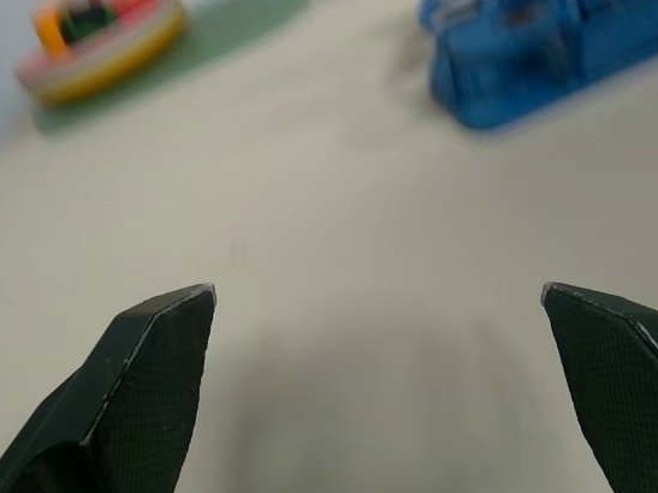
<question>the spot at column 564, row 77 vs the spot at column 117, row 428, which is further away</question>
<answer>Looks like the spot at column 564, row 77.</answer>
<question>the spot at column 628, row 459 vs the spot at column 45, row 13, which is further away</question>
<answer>Looks like the spot at column 45, row 13.</answer>
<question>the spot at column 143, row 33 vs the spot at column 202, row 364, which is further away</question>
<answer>Looks like the spot at column 143, row 33.</answer>
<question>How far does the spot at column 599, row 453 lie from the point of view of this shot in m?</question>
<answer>0.080 m or so.</answer>
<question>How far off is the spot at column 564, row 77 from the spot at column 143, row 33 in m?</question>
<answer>Around 0.408 m.</answer>
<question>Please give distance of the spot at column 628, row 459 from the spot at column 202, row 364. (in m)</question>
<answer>roughly 0.074 m</answer>
